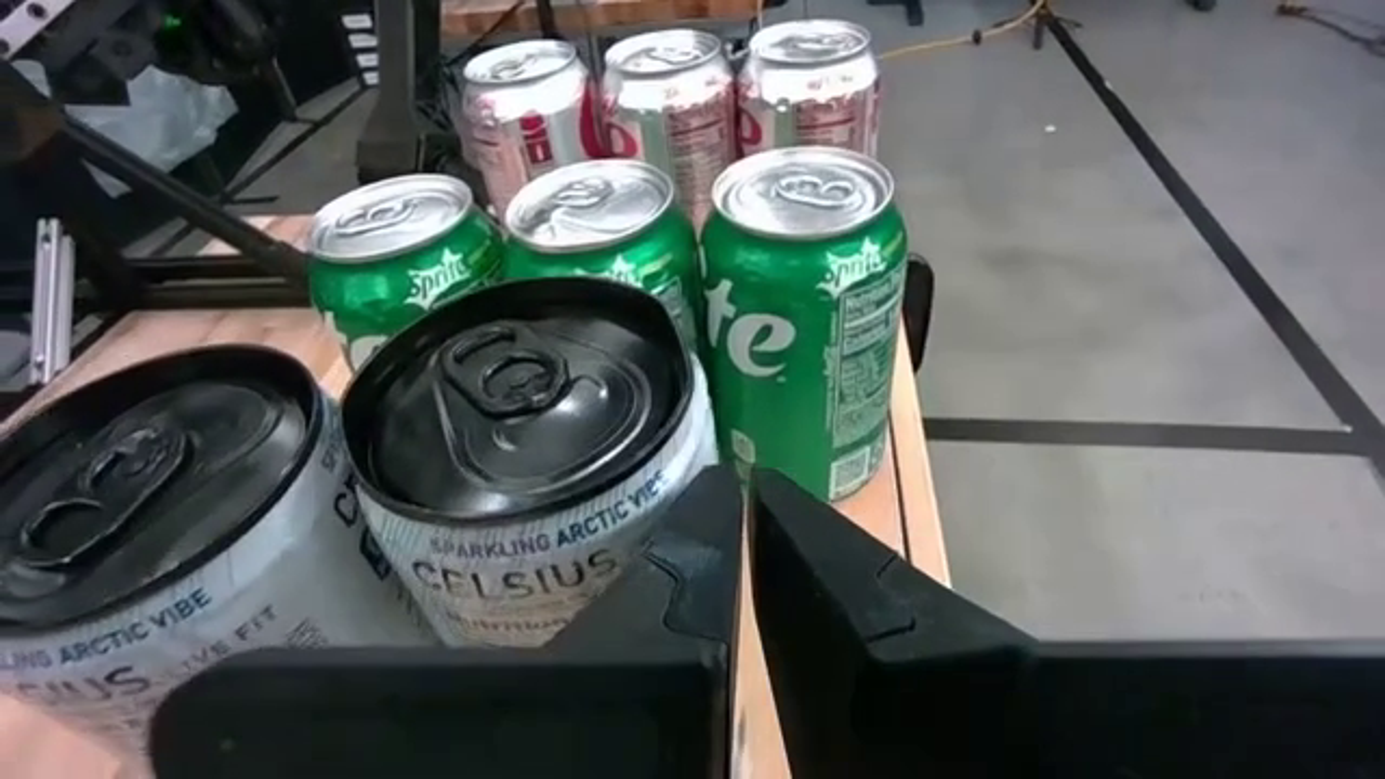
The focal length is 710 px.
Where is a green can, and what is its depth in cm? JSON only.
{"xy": [806, 241], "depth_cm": 20.4}
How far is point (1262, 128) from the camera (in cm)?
248.5
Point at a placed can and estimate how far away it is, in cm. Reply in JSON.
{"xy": [810, 74], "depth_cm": 30.5}
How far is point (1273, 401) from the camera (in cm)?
154.3
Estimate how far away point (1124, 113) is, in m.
2.690
